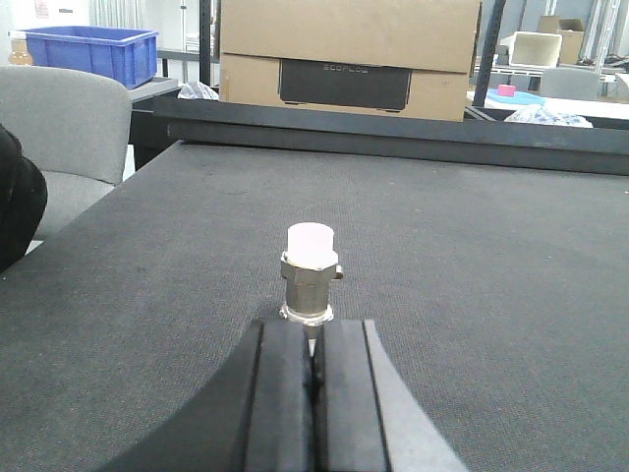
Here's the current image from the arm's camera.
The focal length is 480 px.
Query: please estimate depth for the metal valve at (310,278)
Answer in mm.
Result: Looks like 339 millimeters.
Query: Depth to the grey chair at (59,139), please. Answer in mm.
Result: Maybe 1132 millimeters.
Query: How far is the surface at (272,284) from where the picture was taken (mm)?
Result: Approximately 460 millimeters.
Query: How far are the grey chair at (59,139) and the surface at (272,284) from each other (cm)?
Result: 89.2 centimeters
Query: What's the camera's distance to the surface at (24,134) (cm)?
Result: The surface at (24,134) sits about 114.4 centimeters away.
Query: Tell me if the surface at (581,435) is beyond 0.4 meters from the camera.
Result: no
